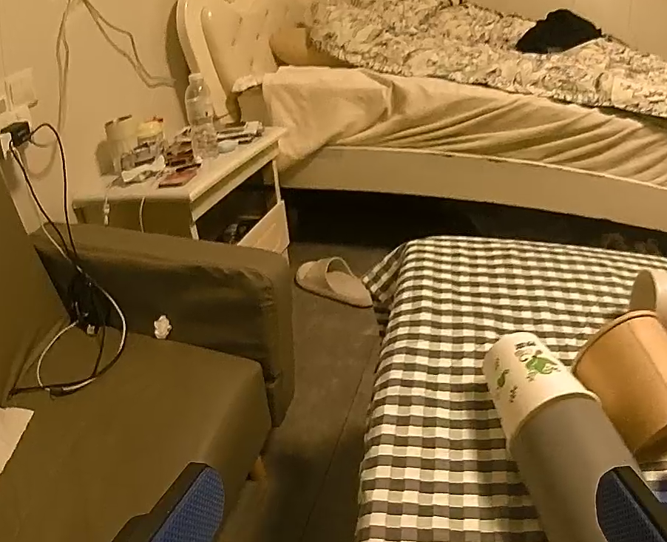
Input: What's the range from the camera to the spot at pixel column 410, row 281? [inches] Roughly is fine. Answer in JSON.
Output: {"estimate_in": 19}
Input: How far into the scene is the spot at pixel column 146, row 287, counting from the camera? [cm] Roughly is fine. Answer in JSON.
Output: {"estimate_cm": 75}
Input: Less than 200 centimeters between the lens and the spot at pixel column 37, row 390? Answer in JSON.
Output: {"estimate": true}
